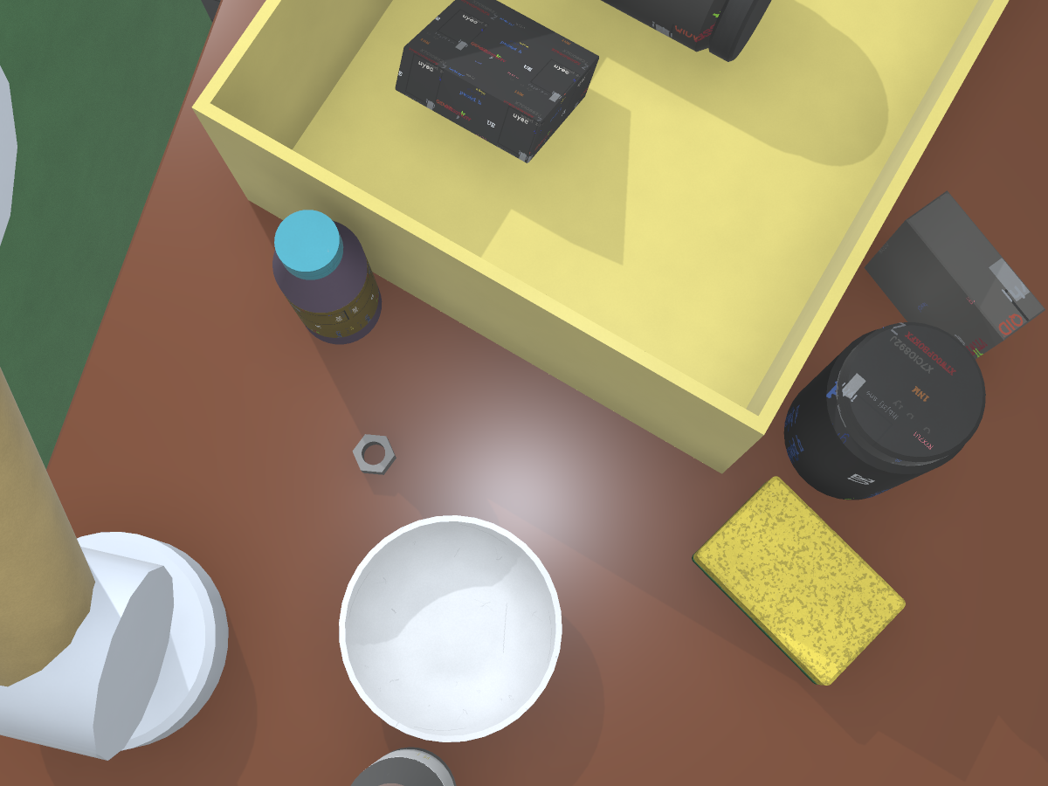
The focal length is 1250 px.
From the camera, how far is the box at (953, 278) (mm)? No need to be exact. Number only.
605
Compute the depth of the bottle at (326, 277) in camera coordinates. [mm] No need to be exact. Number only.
590
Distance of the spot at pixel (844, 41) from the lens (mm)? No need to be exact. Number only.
712
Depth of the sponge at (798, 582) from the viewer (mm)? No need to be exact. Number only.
628
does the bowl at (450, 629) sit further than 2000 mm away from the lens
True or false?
False.
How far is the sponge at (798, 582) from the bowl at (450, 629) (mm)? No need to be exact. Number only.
178
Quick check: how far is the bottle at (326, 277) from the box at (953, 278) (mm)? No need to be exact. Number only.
300
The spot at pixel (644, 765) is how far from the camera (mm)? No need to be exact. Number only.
634
